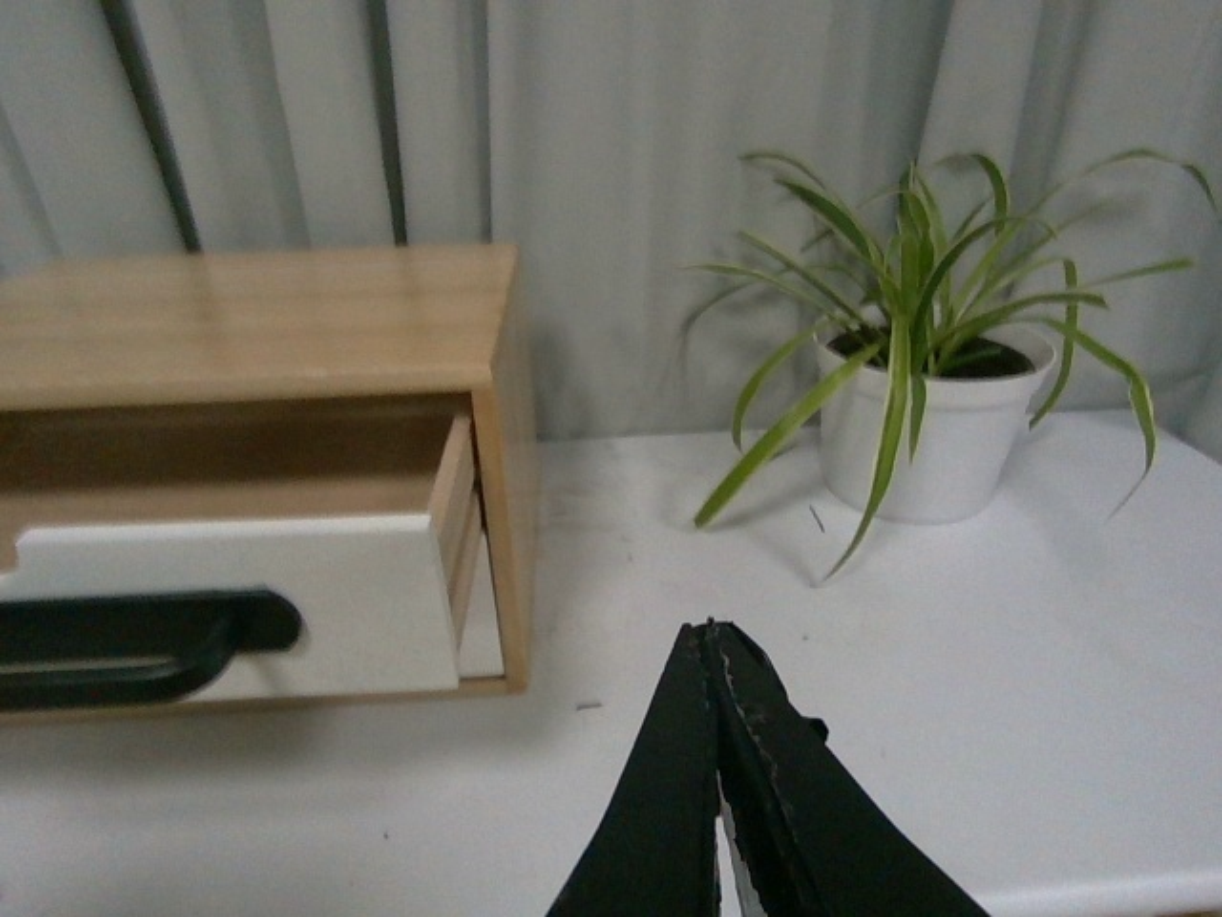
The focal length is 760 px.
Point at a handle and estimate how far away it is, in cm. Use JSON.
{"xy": [134, 646], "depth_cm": 25.8}
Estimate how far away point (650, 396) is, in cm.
72.1
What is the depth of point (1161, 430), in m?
0.739
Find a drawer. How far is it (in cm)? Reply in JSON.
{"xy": [354, 593], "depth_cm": 27.1}
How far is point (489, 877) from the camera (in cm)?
35.7
